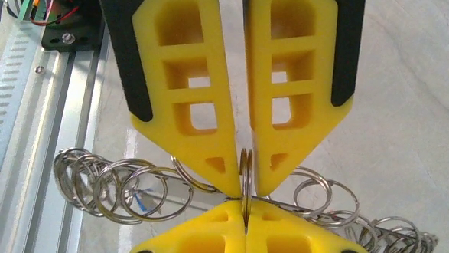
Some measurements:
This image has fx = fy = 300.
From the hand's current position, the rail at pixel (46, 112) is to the left.
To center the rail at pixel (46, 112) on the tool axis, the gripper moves 21 cm left and 8 cm down.
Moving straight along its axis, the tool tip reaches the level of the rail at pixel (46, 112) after 22 cm.
